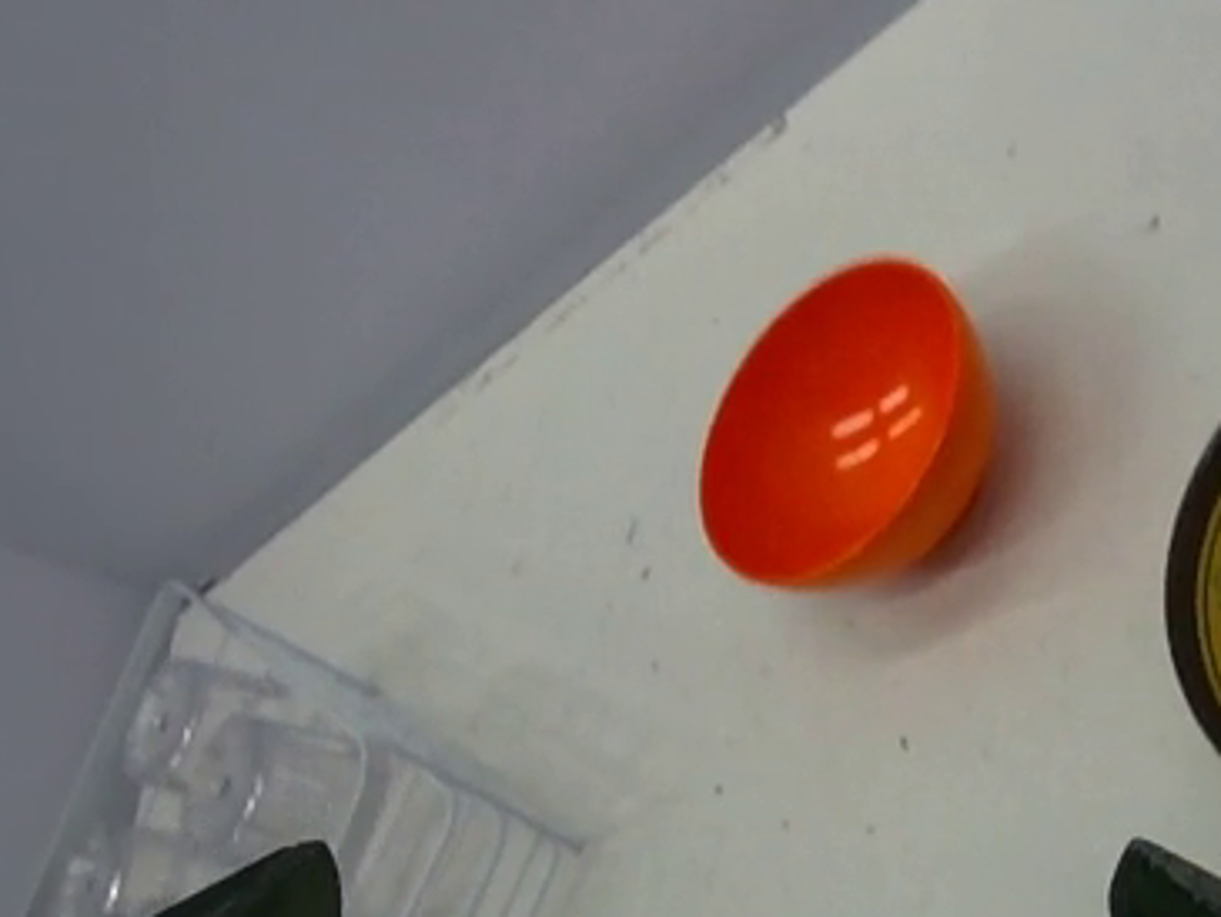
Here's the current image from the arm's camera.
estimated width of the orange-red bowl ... 11 centimeters
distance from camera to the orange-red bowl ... 45 centimeters
